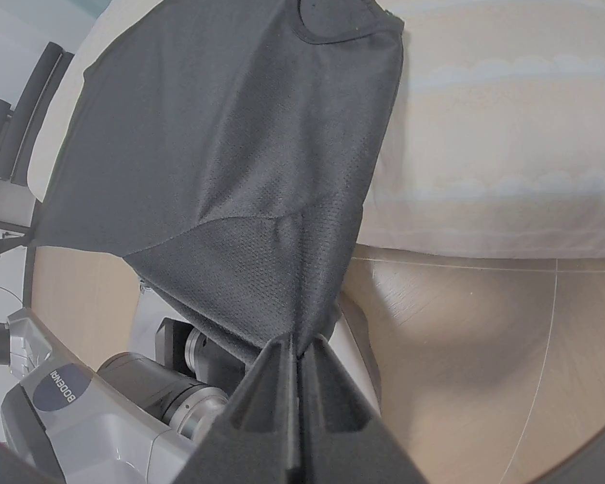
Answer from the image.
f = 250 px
[request] Who is nearer to the camera, pixel (131, 141) or pixel (171, 318)? Format: JSON
[reply] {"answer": "pixel (131, 141)"}
[request] What distance separates pixel (96, 86) from the camera (millimeters)? A rough figure will do. Format: JSON
[reply] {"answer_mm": 325}
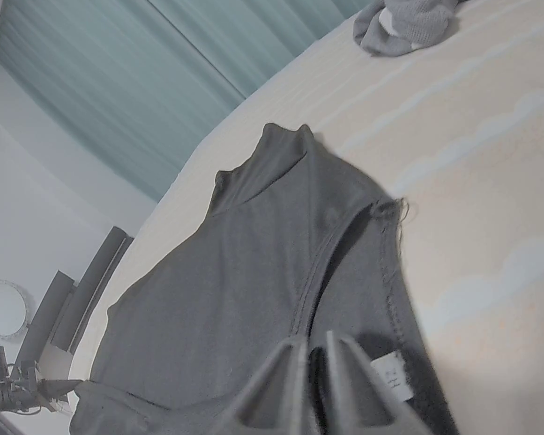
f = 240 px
[request] Who is nearer to the camera, pixel (332, 7) or pixel (206, 289)? Format: JSON
[reply] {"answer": "pixel (206, 289)"}
[request] What distance separates pixel (477, 285) from the camera (millimeters)? A rough figure will do. Format: JSON
[reply] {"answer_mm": 70}
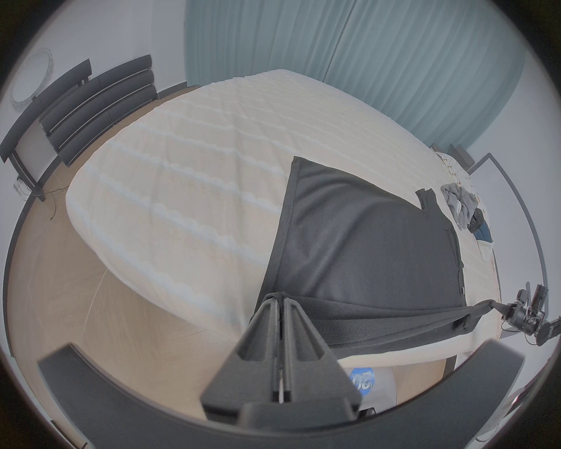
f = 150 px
[request] Who is nearer to the camera, pixel (157, 225) or pixel (334, 163)? Format: JSON
[reply] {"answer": "pixel (157, 225)"}
[request] What distance separates pixel (196, 271) from the camera (millimeters)? A rough figure will do. Format: JSON
[reply] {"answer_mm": 161}
